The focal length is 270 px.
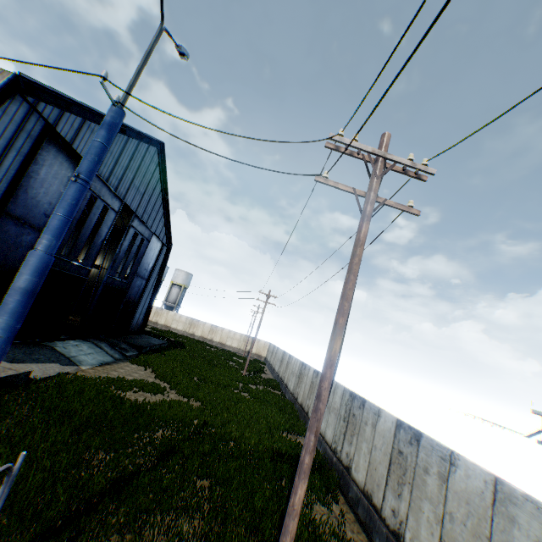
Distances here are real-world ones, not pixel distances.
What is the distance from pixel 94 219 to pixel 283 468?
17.8 metres

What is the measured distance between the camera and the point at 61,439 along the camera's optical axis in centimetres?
845

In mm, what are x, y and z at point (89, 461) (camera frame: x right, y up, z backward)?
(-5080, -5317, -7578)

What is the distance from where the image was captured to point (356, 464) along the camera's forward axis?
10688 mm

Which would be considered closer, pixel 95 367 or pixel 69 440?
pixel 69 440

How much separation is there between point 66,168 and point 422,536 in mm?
21220

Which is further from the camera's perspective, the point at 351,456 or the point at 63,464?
the point at 351,456

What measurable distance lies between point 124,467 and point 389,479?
27.0ft

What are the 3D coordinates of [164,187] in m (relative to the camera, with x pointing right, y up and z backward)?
(-10.31, 8.09, -26.30)

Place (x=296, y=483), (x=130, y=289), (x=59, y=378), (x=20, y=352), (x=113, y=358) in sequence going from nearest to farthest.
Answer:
(x=296, y=483) < (x=59, y=378) < (x=20, y=352) < (x=113, y=358) < (x=130, y=289)

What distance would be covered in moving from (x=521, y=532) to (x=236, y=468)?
25.9ft

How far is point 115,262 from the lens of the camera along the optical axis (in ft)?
71.7

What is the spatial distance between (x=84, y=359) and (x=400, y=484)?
59.5 feet

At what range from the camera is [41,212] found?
14.3 metres

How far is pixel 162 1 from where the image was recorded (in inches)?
188

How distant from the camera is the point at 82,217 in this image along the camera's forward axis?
106 feet

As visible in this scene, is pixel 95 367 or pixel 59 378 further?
pixel 95 367

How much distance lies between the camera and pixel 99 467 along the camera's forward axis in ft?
24.6

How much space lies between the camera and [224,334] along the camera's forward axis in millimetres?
52562

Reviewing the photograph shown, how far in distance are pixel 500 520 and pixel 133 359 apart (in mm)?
22434

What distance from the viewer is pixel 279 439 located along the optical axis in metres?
14.4

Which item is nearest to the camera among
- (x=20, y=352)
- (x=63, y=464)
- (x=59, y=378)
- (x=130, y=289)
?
(x=63, y=464)

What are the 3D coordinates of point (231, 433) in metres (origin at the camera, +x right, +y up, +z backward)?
(-1.83, -7.54, -12.59)
